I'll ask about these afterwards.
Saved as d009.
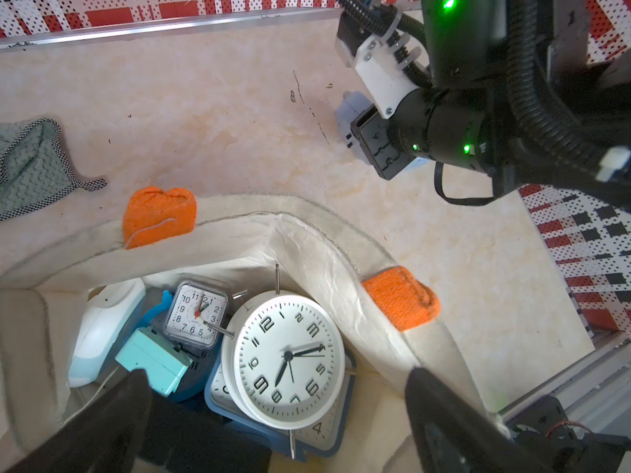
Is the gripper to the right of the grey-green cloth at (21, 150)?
Yes.
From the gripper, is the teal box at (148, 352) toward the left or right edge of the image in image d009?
Left.
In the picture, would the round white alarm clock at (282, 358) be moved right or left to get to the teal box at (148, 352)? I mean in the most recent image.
Left.
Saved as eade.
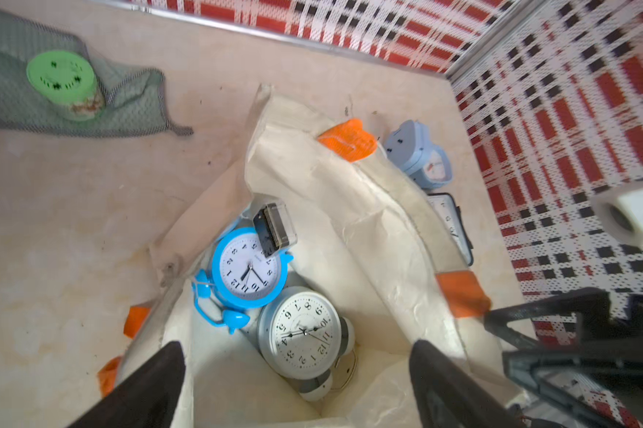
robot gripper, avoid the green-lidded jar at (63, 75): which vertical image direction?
Down.
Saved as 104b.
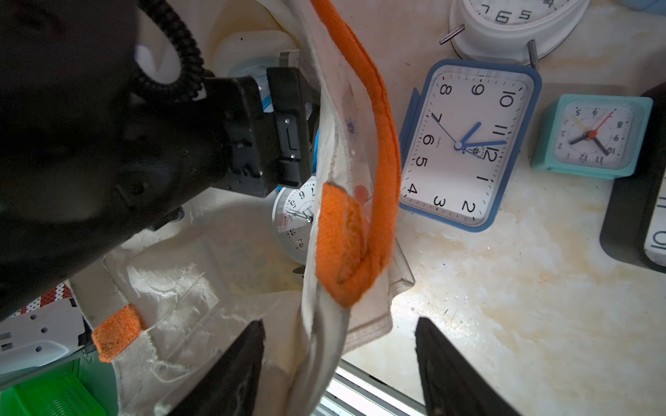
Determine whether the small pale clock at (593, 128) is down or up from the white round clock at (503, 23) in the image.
Down.
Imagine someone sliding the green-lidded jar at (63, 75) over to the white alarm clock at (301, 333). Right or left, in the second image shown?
Right.
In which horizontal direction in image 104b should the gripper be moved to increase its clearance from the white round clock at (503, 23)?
Left.
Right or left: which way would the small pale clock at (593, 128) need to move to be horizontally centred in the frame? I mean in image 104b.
Left.
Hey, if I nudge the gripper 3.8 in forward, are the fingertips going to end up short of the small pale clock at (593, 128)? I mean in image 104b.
Yes.
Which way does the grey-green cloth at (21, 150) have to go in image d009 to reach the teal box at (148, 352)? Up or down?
Down.
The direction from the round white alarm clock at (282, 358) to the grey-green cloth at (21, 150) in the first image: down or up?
Up.
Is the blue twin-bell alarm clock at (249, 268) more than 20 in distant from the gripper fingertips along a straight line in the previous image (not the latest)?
No.
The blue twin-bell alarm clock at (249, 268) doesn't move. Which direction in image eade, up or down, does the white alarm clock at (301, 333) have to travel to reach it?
Up.
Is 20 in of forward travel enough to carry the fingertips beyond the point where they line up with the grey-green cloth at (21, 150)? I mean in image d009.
Yes.
